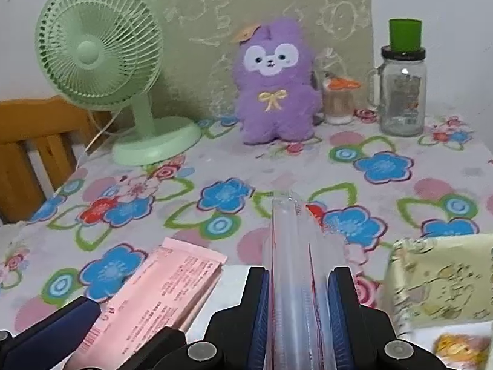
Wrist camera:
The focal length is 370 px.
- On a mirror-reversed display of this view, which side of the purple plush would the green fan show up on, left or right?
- Right
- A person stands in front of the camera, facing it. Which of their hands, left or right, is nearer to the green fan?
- Right
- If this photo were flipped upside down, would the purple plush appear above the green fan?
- Yes
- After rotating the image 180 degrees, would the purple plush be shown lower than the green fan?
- No
